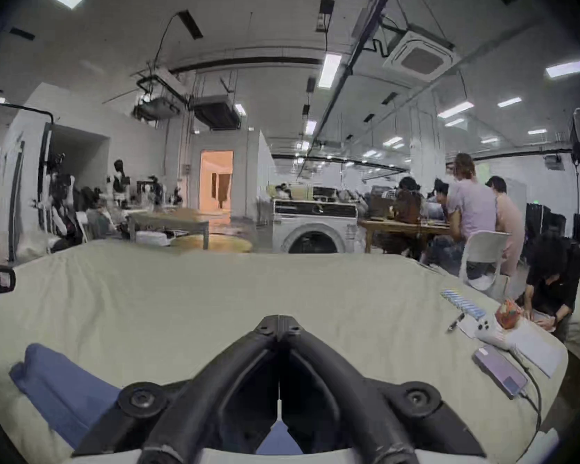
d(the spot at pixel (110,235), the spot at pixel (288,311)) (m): 2.171
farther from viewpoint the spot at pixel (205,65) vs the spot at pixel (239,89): spot at pixel (239,89)
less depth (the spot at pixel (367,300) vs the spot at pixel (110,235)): spot at pixel (367,300)
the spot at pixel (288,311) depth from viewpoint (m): 0.477
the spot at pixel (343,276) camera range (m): 0.744
